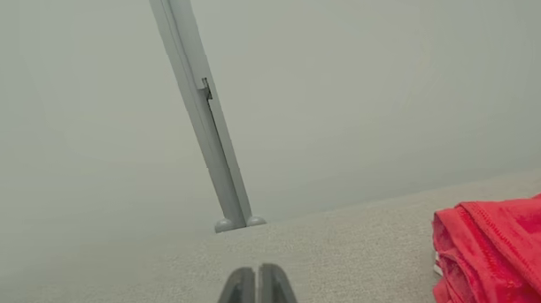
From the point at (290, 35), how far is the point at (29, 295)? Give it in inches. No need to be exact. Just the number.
21

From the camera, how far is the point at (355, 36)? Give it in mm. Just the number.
715

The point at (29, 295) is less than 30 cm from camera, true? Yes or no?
no

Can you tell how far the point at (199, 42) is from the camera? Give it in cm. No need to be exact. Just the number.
73

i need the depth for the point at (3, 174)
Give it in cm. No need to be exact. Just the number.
84

